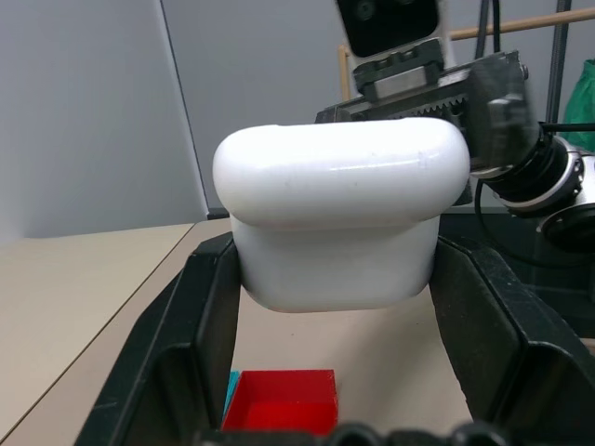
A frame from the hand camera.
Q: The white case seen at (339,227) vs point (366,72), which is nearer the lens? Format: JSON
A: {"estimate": "white case seen at (339,227)"}
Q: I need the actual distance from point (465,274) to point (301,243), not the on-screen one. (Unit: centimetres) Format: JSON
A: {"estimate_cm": 3.6}
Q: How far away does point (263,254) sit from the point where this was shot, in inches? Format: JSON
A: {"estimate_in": 3.5}
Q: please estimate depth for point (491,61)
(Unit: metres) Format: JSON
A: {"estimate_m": 0.120}
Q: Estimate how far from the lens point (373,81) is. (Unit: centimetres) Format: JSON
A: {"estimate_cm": 14.7}
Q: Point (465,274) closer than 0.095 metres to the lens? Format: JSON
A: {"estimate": true}
